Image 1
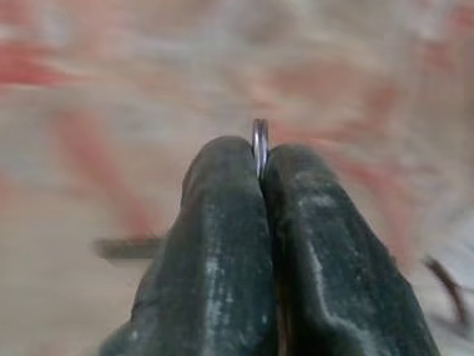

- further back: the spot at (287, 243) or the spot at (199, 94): the spot at (199, 94)
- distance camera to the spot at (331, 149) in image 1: 54.4cm
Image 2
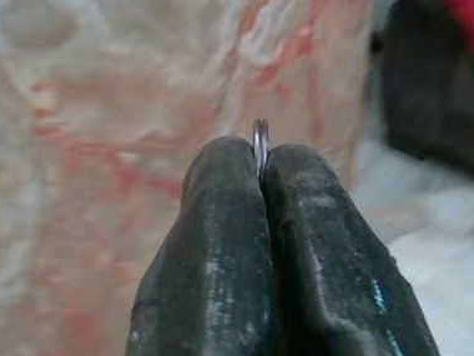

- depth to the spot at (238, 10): 57.3cm
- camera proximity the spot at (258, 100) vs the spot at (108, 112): the spot at (108, 112)
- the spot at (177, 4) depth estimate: 49.9cm
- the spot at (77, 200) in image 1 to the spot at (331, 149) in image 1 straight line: 29.2cm
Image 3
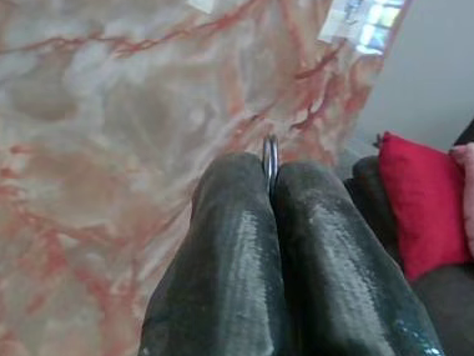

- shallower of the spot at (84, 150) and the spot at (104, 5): the spot at (104, 5)
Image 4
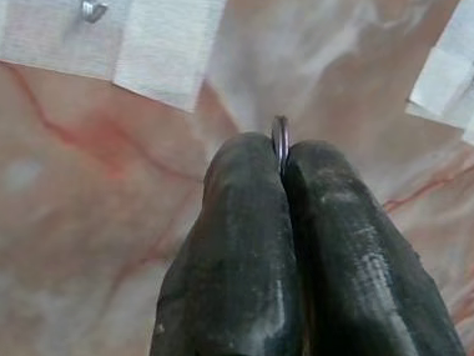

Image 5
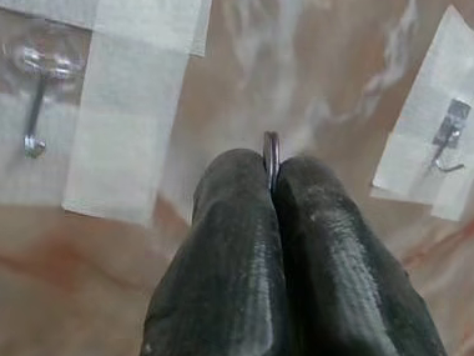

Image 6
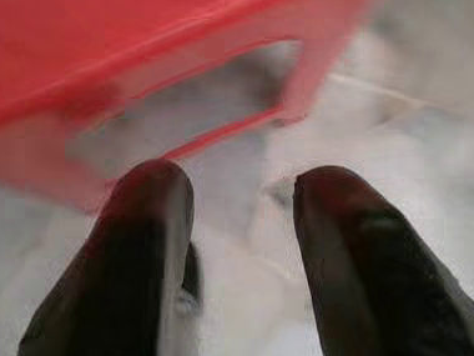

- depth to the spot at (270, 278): 66.8cm
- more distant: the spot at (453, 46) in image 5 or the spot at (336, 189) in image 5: the spot at (453, 46) in image 5
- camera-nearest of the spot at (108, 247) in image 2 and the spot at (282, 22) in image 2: the spot at (108, 247) in image 2
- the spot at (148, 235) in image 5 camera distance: 18.7cm
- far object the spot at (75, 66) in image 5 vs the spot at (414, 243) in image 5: the spot at (414, 243) in image 5
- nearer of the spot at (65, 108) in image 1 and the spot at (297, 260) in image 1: the spot at (297, 260) in image 1
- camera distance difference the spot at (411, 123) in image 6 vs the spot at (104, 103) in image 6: 46.0cm
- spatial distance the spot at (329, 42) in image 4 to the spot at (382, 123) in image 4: 6.5cm
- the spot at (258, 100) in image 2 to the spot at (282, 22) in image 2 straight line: 10.4cm
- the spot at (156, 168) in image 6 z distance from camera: 11.7cm
